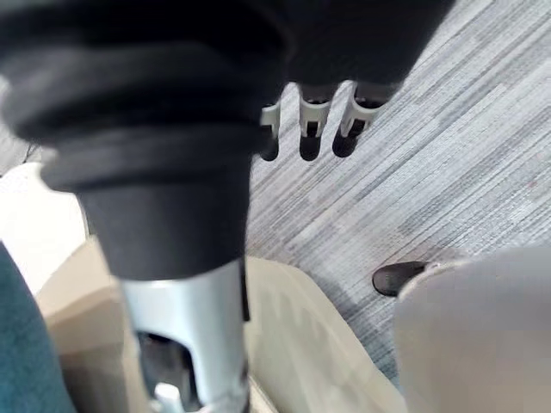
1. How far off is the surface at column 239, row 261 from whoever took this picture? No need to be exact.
3 in
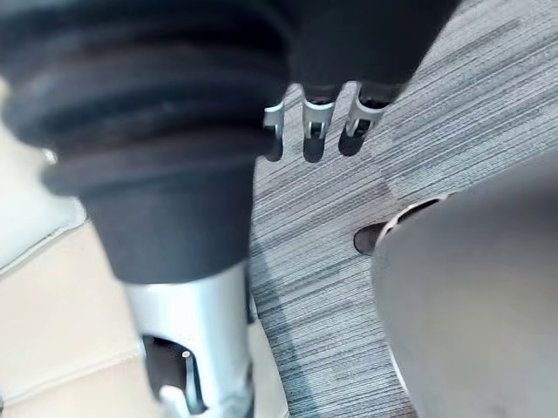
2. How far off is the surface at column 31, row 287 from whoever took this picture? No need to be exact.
15 in
